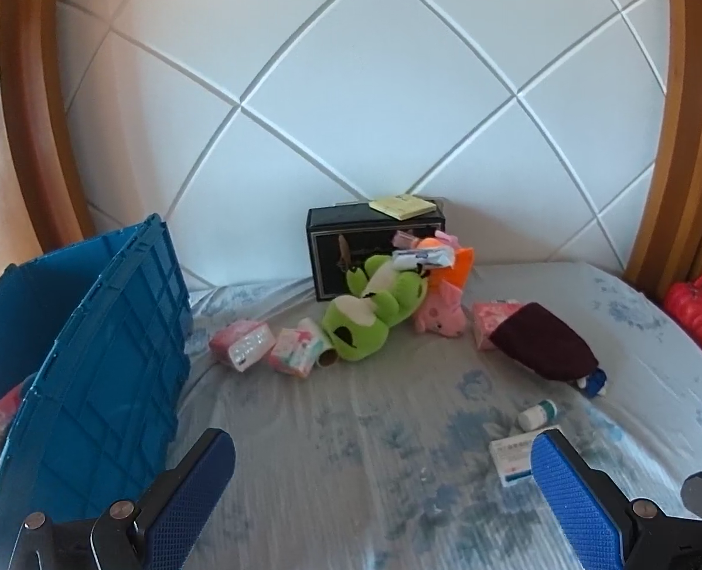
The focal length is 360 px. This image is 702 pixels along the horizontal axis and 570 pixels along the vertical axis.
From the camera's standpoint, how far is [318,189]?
806 mm

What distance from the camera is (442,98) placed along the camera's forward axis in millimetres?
695

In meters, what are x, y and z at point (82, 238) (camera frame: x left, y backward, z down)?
(0.656, -0.700, -0.134)

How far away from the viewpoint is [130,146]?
70.4 cm

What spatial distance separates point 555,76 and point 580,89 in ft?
0.265

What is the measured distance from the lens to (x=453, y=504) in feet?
1.322

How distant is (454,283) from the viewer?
2.150 feet

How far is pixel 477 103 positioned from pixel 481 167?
158 millimetres

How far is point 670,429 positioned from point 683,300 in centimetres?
47.6

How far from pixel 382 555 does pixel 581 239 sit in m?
0.951

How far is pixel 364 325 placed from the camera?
23.62 inches

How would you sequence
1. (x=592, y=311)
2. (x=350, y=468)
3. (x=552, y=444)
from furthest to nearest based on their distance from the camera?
(x=592, y=311)
(x=350, y=468)
(x=552, y=444)

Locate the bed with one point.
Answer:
[331,511]

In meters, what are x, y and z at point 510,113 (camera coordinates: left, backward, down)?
(-0.351, -0.708, -0.406)

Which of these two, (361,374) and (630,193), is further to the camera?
(630,193)

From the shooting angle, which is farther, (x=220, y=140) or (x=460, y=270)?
(x=220, y=140)

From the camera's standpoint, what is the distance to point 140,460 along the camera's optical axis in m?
0.335

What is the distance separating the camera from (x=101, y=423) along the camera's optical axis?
28.5 cm
